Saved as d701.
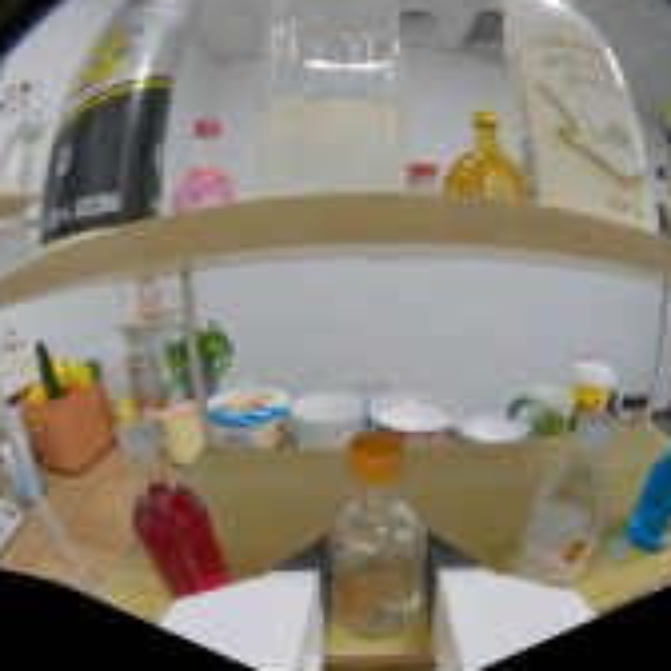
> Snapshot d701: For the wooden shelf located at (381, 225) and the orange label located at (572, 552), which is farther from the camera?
the orange label
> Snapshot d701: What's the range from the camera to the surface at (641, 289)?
about 174.3 centimetres
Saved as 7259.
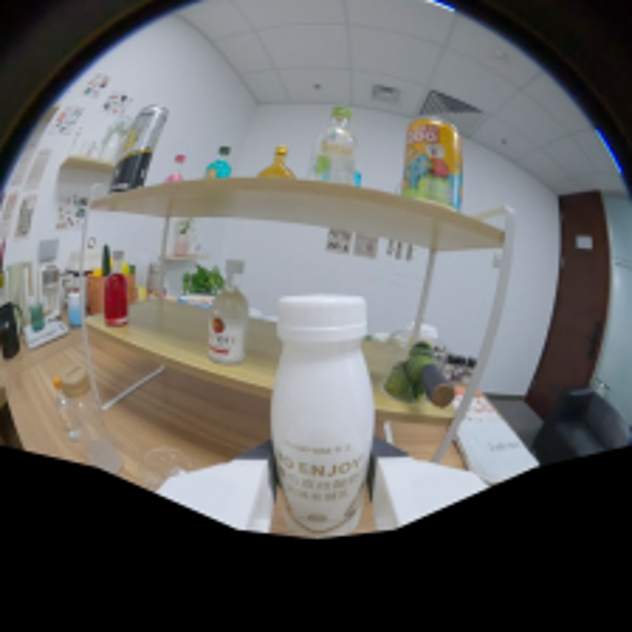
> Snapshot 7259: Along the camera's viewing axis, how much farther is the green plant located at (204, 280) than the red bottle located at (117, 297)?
about 114.6 centimetres
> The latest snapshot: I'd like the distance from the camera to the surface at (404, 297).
about 197.0 centimetres
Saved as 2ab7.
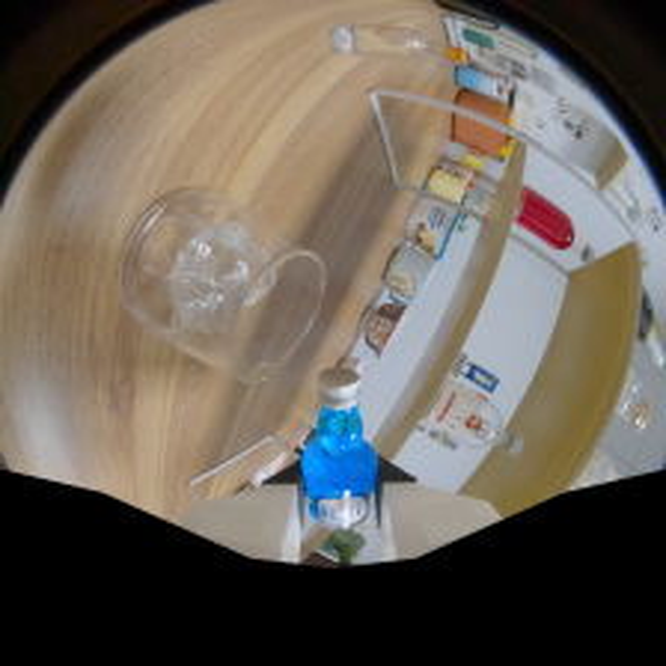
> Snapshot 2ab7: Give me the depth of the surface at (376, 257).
about 46.2 centimetres
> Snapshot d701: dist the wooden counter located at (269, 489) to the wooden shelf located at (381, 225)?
about 22.5 centimetres
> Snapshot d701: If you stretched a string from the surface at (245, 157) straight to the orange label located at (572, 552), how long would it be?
about 215.2 centimetres
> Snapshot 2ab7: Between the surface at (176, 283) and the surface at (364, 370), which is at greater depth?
the surface at (364, 370)
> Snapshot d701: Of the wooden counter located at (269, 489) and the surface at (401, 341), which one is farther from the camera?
the surface at (401, 341)
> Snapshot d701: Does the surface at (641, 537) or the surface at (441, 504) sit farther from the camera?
the surface at (441, 504)
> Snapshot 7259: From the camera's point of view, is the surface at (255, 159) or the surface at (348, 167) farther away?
the surface at (255, 159)
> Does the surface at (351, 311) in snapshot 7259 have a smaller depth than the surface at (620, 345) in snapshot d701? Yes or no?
yes
